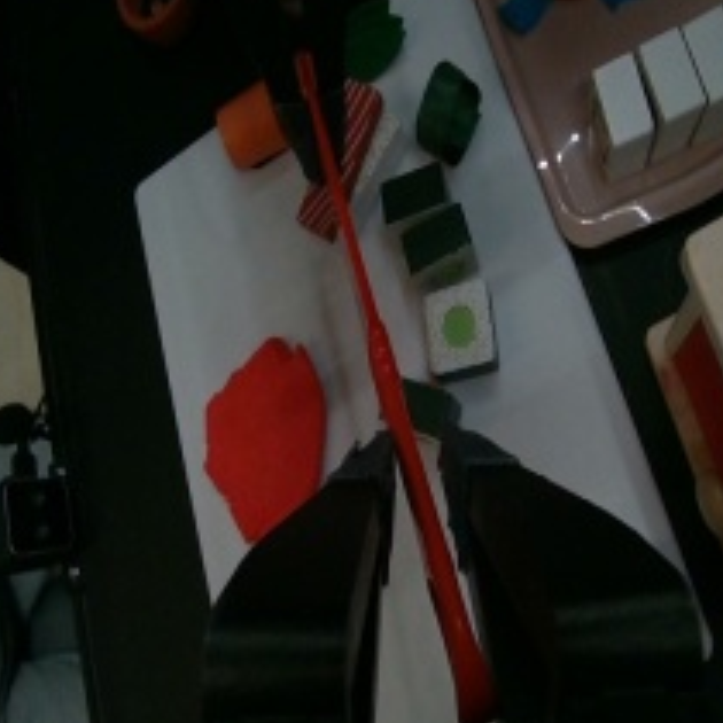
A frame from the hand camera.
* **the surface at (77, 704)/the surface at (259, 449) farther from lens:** surface at (77, 704)
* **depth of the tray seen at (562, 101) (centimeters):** 31.6
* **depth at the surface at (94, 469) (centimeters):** 38.8
